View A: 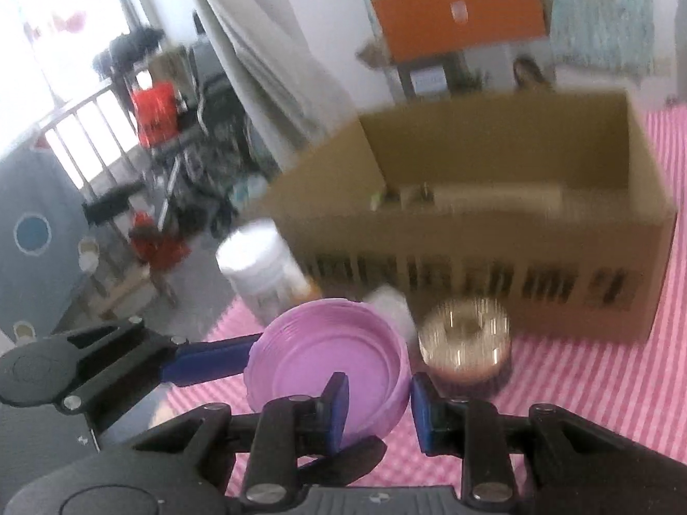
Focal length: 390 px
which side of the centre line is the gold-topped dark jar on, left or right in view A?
right
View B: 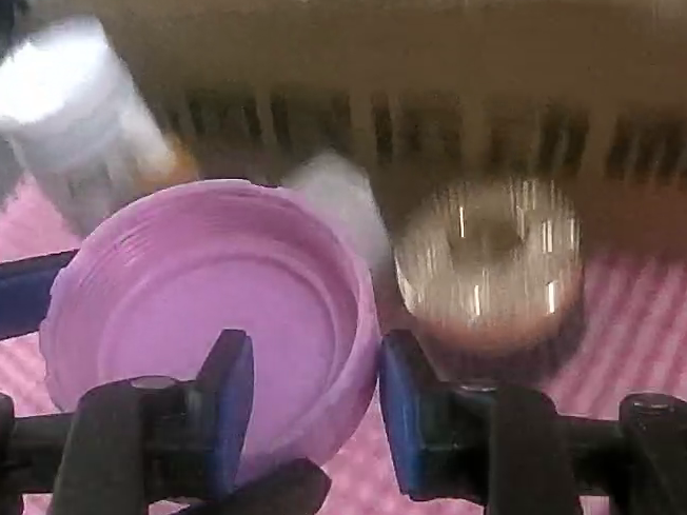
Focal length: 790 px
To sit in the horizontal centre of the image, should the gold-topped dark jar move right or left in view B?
left
